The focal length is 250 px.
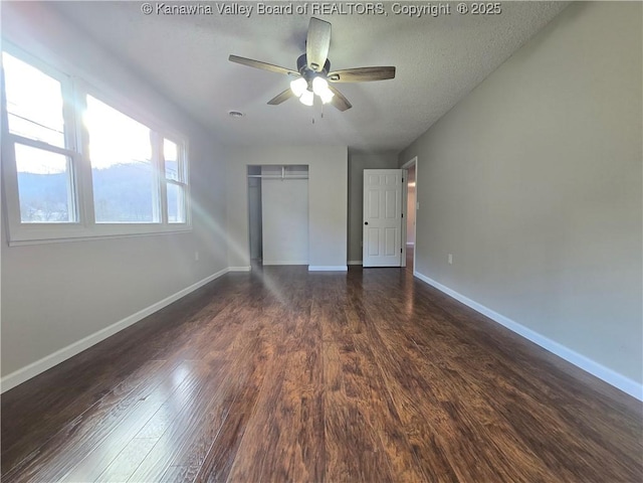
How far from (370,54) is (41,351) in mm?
3244

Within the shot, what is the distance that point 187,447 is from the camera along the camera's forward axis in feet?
3.50

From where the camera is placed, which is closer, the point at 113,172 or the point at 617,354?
the point at 617,354

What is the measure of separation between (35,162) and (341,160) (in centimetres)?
400

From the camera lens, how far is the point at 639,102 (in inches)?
53.1

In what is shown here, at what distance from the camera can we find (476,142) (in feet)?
8.96

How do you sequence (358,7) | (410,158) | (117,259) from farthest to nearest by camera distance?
(410,158), (117,259), (358,7)

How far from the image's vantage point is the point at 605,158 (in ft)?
4.95

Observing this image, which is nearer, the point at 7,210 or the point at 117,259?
the point at 7,210

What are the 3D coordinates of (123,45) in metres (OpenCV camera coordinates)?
(-1.63, -1.61, 2.06)

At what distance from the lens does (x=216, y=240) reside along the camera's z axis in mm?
4371

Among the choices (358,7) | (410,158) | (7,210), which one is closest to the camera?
(7,210)

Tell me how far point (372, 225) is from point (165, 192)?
12.3 ft

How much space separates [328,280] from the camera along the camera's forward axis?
13.7 ft

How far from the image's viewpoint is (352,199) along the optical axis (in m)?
5.75

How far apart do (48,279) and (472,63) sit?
374cm

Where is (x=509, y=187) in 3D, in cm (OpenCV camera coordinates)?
(170, -48, 226)

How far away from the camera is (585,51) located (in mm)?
1588

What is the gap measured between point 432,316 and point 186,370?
7.29 feet

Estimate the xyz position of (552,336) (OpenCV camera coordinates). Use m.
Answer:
(1.70, 0.70, 1.85)

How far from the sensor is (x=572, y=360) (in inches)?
67.1

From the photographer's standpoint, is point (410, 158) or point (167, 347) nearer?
point (167, 347)

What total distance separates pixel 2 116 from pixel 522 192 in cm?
360
